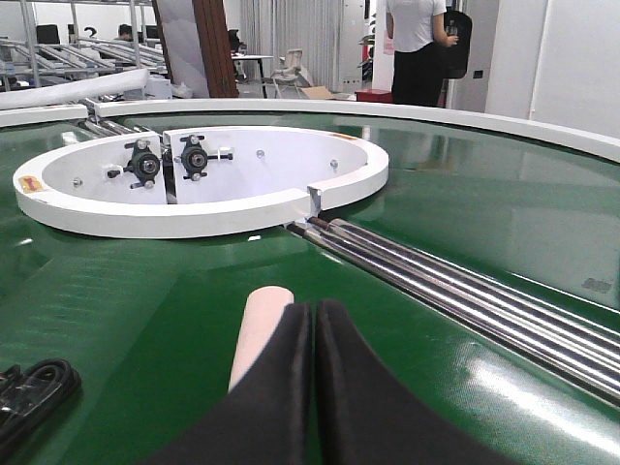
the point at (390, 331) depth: 43 cm.
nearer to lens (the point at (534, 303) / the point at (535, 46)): The point at (534, 303).
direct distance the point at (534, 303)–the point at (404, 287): 13 cm.
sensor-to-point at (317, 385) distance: 10 cm.
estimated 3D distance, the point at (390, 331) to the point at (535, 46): 327 cm.
